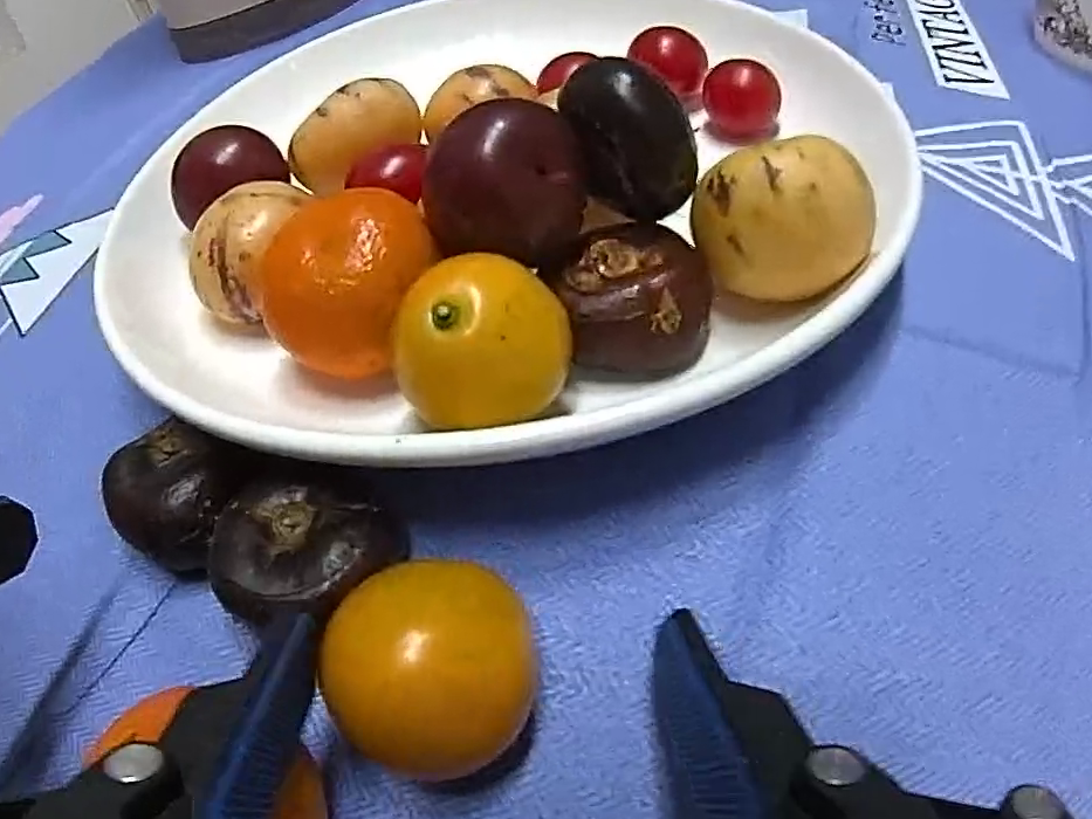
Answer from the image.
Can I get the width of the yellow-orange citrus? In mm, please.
Approximately 37 millimetres

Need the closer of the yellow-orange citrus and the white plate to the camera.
The yellow-orange citrus

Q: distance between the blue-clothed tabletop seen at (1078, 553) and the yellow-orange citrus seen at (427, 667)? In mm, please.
Approximately 142 millimetres

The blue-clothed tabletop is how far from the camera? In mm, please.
Approximately 118 millimetres

